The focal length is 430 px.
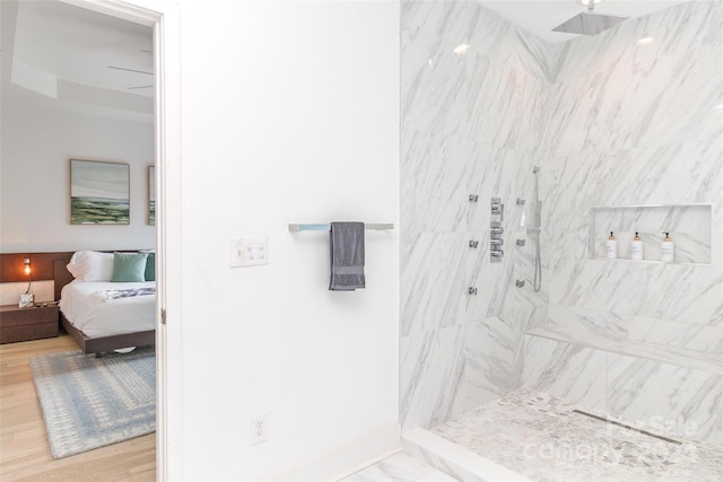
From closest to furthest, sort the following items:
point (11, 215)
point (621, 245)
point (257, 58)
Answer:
point (257, 58) < point (621, 245) < point (11, 215)

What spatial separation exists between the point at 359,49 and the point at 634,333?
2706 millimetres

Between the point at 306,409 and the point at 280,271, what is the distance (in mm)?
679

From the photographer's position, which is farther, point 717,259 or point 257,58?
point 717,259

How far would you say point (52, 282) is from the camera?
208 inches

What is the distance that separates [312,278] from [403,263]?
2.00 ft

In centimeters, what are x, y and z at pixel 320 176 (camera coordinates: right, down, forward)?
(-20, -31, 205)

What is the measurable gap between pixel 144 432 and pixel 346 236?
1.85 m

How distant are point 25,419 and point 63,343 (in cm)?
212

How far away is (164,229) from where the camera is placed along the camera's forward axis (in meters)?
1.60

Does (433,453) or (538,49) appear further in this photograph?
(538,49)

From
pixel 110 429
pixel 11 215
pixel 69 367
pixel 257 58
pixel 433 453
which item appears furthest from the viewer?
pixel 11 215

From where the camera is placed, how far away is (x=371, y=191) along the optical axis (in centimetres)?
225

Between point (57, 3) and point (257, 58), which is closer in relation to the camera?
point (257, 58)

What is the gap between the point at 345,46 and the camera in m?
2.13

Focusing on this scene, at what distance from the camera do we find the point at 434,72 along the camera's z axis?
255 centimetres

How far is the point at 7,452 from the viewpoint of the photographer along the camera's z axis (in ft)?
7.81

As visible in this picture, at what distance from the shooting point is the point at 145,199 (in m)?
5.91

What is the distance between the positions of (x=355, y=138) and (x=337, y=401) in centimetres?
133

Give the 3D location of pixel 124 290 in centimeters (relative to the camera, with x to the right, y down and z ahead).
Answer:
(-247, 52, 445)

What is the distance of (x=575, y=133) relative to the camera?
10.9 feet

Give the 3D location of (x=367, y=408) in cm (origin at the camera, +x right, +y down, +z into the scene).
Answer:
(3, 89, 226)

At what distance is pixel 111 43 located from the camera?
338 centimetres
